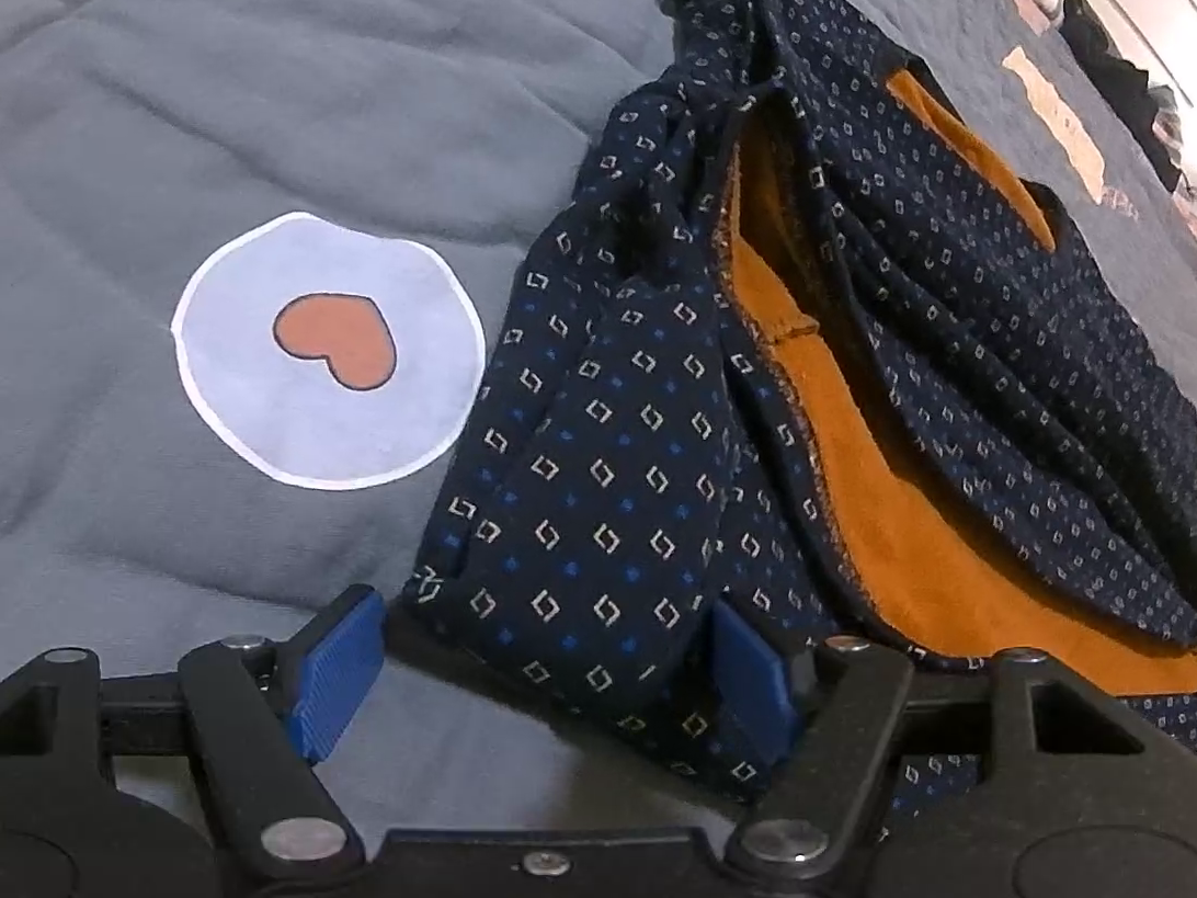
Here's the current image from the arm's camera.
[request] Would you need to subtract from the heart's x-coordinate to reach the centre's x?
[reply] No
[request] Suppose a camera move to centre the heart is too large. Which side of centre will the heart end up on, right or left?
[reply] Right
